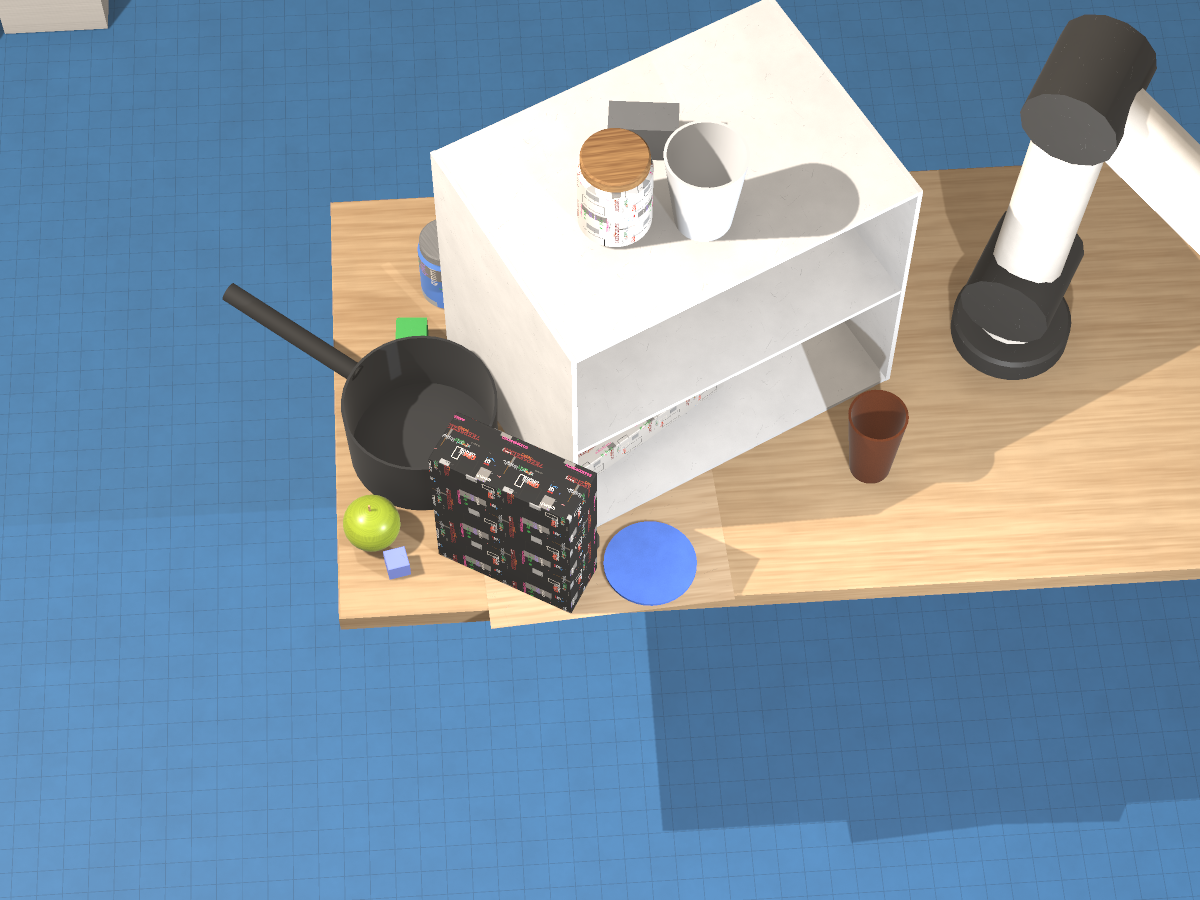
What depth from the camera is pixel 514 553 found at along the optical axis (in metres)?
2.86

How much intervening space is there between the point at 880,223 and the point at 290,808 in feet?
3.82

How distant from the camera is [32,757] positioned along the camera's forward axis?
3.53 m

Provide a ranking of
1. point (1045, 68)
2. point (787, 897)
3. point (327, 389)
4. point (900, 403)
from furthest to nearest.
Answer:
point (327, 389), point (787, 897), point (900, 403), point (1045, 68)

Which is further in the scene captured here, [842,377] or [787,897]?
[787,897]

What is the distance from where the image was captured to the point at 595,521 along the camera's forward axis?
112.21 inches

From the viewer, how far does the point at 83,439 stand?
12.348 feet

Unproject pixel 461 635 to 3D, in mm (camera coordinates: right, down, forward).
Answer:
(-184, 247, 3614)

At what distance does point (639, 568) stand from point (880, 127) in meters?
1.30

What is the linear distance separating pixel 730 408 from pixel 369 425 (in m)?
0.41

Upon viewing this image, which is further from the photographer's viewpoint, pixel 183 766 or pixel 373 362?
pixel 183 766

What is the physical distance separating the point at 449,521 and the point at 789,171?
51.5cm

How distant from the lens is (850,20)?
4.13 meters

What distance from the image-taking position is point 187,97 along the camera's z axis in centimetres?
405.8

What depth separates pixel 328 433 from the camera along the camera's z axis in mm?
3769

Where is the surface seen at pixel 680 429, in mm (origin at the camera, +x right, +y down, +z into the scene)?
(90, -23, 3030)

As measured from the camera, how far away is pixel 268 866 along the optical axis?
3.45 meters
